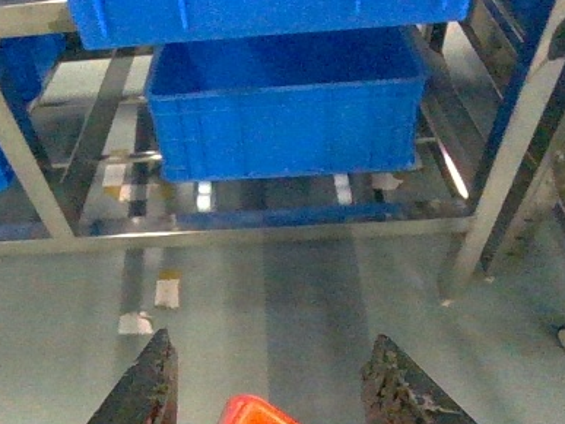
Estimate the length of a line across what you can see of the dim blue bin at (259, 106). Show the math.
Physical span ~ 41.0 cm
Endpoints: (152, 113), (420, 97)
Apparent span = sqrt((420 - 152)**2 + (113 - 97)**2) = 268 px
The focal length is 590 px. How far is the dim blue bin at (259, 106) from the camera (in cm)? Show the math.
Distance = focal length * physical span / apparent span = 590 * 41.0 / 268 = 90.3 cm
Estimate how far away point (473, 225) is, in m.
0.907
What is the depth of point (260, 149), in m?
0.952
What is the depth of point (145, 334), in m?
1.132
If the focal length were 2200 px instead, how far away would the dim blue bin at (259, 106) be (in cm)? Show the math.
Distance = focal length * physical span / apparent span = 2200 * 41.0 / 268 = 336.6 cm
